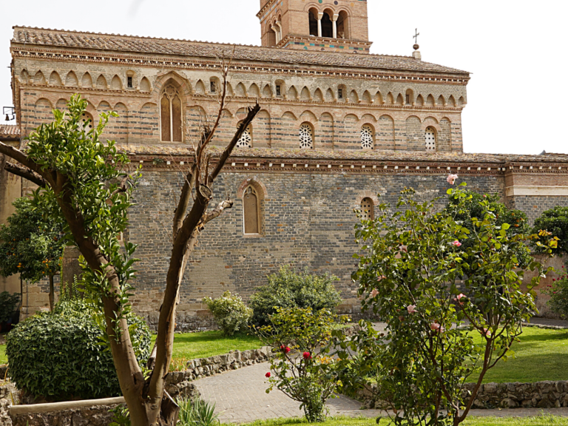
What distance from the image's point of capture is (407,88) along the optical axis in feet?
84.2

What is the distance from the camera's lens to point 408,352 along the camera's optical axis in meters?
5.66

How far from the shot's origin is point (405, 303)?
5.77 meters

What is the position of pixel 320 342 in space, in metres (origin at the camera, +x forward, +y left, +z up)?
(10.44, -0.65, -2.29)

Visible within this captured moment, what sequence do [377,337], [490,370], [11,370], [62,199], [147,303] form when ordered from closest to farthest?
1. [62,199]
2. [377,337]
3. [11,370]
4. [490,370]
5. [147,303]

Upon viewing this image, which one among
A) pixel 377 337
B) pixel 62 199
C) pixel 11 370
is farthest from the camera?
pixel 11 370

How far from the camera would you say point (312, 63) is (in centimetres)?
2451

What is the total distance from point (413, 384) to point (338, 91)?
20290 millimetres

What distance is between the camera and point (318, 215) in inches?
860

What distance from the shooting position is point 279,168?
21.5 metres

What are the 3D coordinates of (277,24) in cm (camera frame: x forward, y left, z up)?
(3122, 33, 997)

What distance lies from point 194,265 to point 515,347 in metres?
10.6

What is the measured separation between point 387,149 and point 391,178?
298 centimetres

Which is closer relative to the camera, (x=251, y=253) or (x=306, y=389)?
(x=306, y=389)

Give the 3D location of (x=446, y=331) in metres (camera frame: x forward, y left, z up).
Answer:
(5.76, -1.60, -1.17)

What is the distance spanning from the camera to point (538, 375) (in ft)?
37.7

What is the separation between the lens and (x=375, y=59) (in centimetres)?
2747

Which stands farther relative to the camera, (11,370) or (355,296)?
(355,296)

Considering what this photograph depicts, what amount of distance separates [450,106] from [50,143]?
2364 cm

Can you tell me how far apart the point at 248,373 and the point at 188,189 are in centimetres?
1070

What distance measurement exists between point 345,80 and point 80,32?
1097 centimetres

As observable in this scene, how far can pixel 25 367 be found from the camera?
9.03 metres

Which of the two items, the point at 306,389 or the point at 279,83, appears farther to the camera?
the point at 279,83
